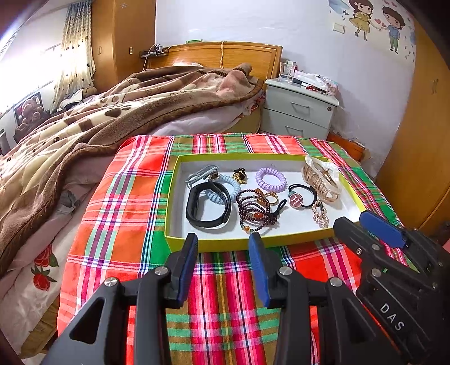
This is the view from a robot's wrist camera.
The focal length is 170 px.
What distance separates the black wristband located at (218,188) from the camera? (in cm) The range from the camera to the black wristband located at (218,188) is 22.1 cm.
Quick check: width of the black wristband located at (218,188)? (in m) A gripper closing on the black wristband located at (218,188) needs an opening of about 0.054 m.
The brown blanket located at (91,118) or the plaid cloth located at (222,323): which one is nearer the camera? Of the brown blanket located at (91,118) and the plaid cloth located at (222,323), the lower depth value goes to the plaid cloth.
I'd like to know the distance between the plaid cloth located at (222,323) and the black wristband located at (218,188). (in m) The distance of the plaid cloth located at (222,323) from the black wristband located at (218,188) is about 0.159 m.
